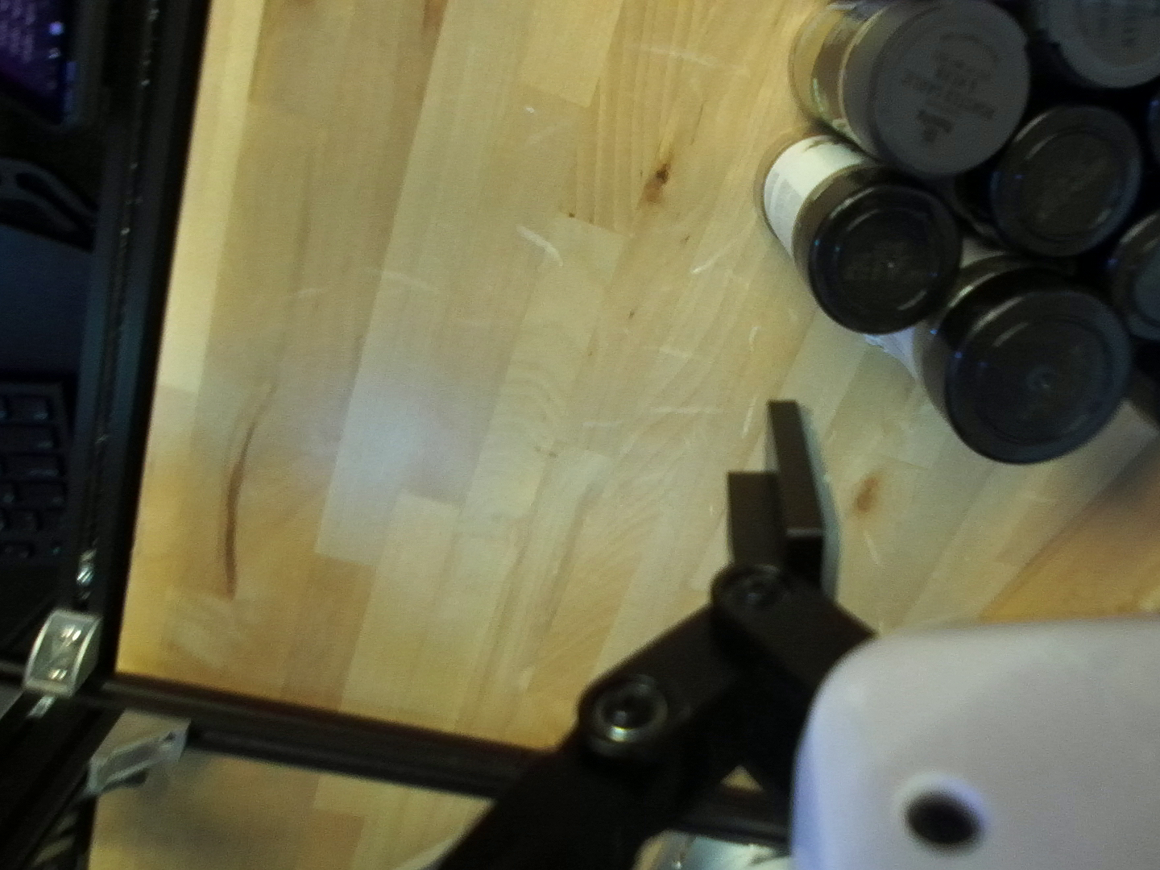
Operator: Keeping the keyboard near (6, 467) where it is, which way must the black-capped jars be moved to reach it, right or left?
Robot: left
Operator: The keyboard near (6, 467) is the goal; which way does the black-capped jars move relative to the camera: farther or closer?
Robot: farther
Operator: is the black-capped jars less than 4 cm across
Answer yes or no.
Robot: No.
